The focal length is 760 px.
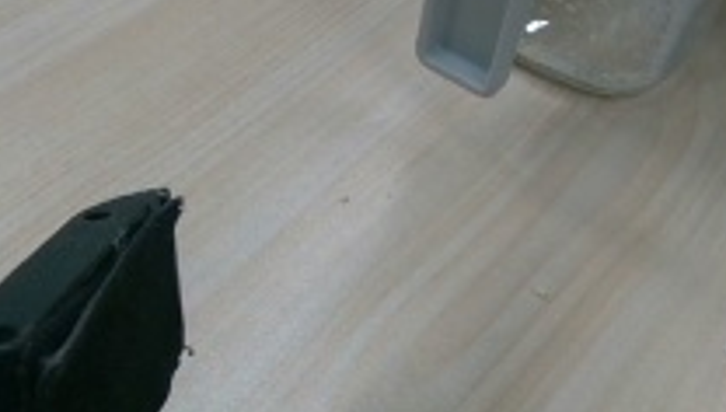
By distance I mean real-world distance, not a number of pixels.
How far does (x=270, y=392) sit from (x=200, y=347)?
0.017 meters

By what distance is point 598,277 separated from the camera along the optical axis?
16.8 cm

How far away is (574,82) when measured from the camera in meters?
0.199

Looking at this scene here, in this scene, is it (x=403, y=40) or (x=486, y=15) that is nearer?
(x=486, y=15)

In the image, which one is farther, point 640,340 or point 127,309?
point 640,340

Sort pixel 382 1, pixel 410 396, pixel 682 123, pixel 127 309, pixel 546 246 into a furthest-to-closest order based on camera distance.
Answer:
pixel 382 1
pixel 682 123
pixel 546 246
pixel 410 396
pixel 127 309

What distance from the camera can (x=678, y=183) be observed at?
18.6 cm

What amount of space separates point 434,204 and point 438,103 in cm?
3.3

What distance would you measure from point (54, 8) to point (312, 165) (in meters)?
0.091

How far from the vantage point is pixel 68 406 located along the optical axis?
0.227ft

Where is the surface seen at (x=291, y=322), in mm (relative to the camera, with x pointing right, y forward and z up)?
(-14, 159, -24)

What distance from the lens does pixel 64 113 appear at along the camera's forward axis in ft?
0.624

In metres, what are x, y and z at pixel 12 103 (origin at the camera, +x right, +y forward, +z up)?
(-0.087, 0.191, 0.026)

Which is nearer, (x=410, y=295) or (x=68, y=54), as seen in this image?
(x=410, y=295)

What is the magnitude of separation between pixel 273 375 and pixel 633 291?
0.080 meters

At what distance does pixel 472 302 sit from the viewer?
0.535 feet

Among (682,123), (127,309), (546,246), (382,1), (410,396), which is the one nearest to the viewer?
(127,309)

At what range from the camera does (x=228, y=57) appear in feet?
0.672

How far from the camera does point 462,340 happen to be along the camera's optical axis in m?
0.157

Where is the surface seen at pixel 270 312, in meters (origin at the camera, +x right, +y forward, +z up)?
(-0.019, 0.160, -0.022)

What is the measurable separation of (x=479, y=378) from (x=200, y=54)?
11.4 centimetres

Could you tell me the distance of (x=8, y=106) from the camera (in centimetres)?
19.1
